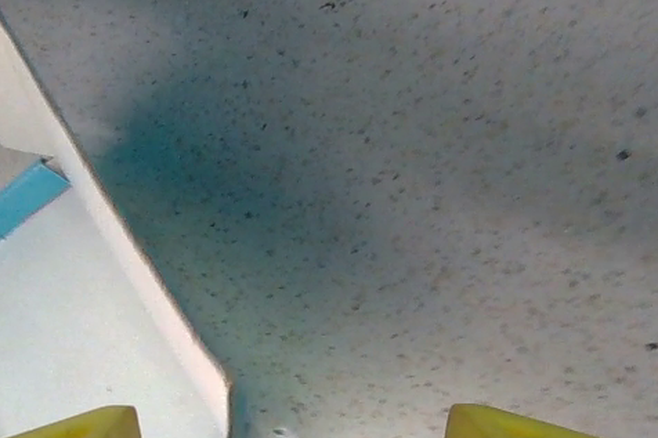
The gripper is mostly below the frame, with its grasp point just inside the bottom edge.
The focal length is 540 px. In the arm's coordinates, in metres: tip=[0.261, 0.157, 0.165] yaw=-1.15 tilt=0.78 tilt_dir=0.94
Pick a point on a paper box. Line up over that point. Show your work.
Paper box: pixel (38, 319)
Where the gripper would land: (455, 377)
Gap right in the image: about -0.259 m
Gap up in the image: about 0.031 m
Image right, in the arm's axes = (cos(yaw), sin(yaw)) = (cos(-1.15), sin(-1.15)) = (0.408, -0.913)
Image up, in the arm's axes = (-sin(yaw), cos(yaw)) = (0.913, 0.408)
Move = gap right * image right + gap up * image up = -0.259 * (0.408, -0.913) + 0.031 * (0.913, 0.408) = (-0.077, 0.249) m
Goal = tip + move = (0.261, 0.157) + (-0.077, 0.249) = (0.184, 0.406) m
Distance to move = sqrt((-0.077)^2 + 0.249^2) = 0.261 m
Lined up to begin with (within 0.02 m)? 0.261 >= 0.02, so no
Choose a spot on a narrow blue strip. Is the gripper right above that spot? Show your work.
Narrow blue strip: pixel (38, 185)
Where the gripper would land: (455, 377)
Gap right in the image: about -0.237 m
Gap up in the image: about 0.112 m
Image right, in the arm's axes = (cos(yaw), sin(yaw)) = (cos(-1.15), sin(-1.15)) = (0.408, -0.913)
Image up, in the arm's axes = (-sin(yaw), cos(yaw)) = (0.913, 0.408)
Move = gap right * image right + gap up * image up = -0.237 * (0.408, -0.913) + 0.112 * (0.913, 0.408) = (0.006, 0.262) m
Goal = tip + move = (0.261, 0.157) + (0.006, 0.262) = (0.267, 0.419) m
Distance to move = sqrt(0.006^2 + 0.262^2) = 0.262 m
Lined up (within 0.02 m)? 0.262 >= 0.02, so no
